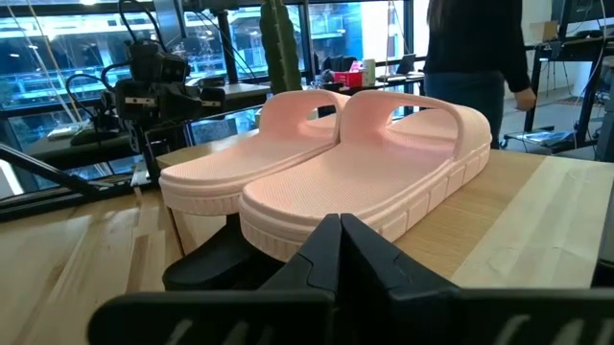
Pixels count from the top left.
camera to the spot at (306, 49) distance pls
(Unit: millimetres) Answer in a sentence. The camera is 3500 millimetres from the spot at (306, 49).
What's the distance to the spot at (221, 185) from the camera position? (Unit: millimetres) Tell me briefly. Somewhere near 212 millimetres.
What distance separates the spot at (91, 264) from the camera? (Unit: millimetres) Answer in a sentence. I'd say 418 millimetres.
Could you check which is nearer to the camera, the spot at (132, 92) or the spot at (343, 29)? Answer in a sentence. It's the spot at (132, 92).
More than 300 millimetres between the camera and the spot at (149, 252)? yep
